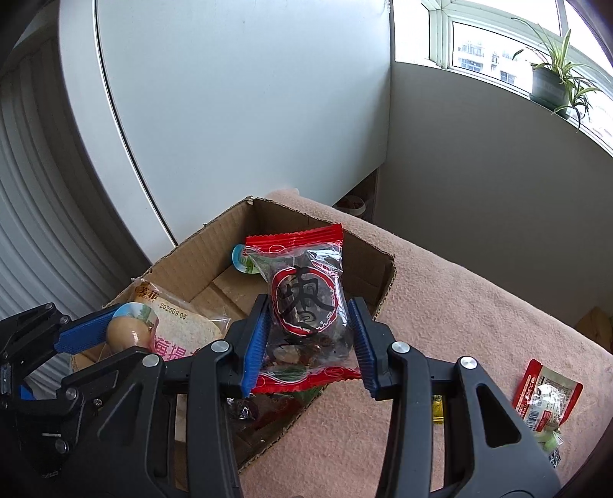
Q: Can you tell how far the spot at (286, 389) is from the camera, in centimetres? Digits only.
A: 8.7
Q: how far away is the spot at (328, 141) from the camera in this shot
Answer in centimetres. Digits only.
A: 42.6
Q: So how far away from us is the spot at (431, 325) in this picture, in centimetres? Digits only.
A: 18.4
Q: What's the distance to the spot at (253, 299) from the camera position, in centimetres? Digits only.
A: 21.7
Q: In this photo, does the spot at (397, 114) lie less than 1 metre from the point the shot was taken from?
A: yes
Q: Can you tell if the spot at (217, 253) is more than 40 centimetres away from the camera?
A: no
